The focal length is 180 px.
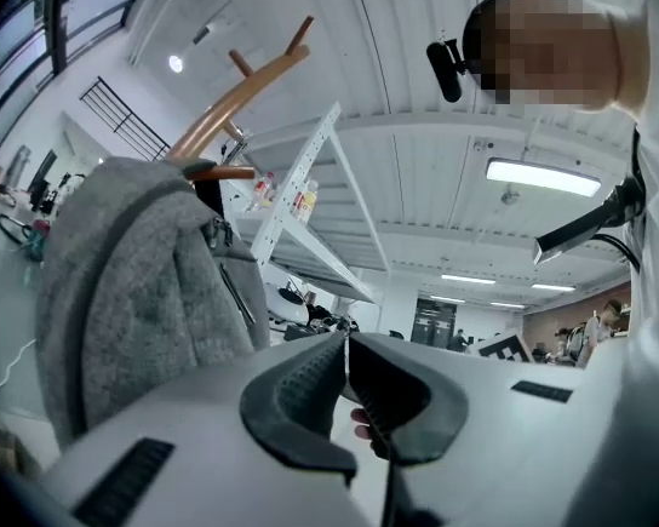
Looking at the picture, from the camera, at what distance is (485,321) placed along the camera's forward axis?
13.098 ft

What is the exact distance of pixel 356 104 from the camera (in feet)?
4.242

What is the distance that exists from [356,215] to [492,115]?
1449 millimetres

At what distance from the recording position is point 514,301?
3514mm

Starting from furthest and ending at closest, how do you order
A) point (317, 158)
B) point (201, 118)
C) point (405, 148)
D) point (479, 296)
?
point (479, 296), point (405, 148), point (317, 158), point (201, 118)

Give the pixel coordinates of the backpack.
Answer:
[121,292]

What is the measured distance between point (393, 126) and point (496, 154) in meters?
1.099

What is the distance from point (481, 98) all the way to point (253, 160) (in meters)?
1.757

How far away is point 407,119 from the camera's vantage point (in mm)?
1176

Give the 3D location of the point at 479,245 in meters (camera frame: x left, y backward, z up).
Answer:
(-2.567, -2.545, 0.273)

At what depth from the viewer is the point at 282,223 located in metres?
0.494

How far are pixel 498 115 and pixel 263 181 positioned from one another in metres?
1.848

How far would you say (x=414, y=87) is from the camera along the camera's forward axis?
0.974m

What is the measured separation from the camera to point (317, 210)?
1.282 m

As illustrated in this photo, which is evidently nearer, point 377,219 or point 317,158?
point 317,158

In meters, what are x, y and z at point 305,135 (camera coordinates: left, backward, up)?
(0.109, -0.658, 0.531)

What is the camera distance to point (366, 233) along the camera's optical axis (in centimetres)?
139.2

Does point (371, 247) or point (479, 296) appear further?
point (479, 296)
